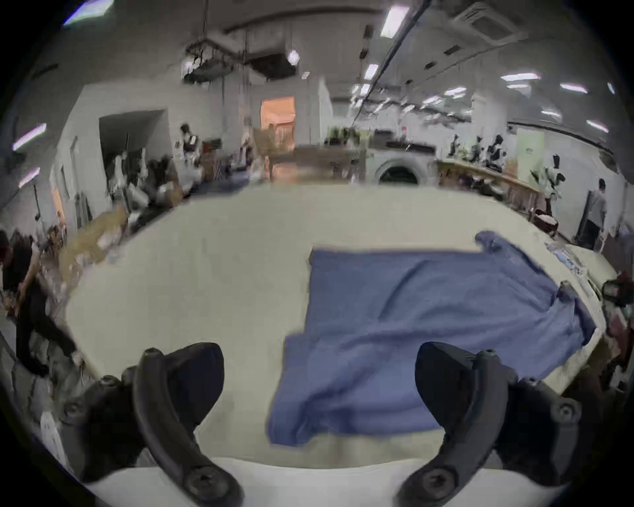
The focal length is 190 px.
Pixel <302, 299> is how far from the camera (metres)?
0.286
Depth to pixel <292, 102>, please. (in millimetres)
4602
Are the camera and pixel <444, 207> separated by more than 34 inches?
No.
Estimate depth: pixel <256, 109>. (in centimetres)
467.9
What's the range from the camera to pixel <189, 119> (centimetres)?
323.7
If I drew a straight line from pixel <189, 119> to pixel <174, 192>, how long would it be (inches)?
114.2
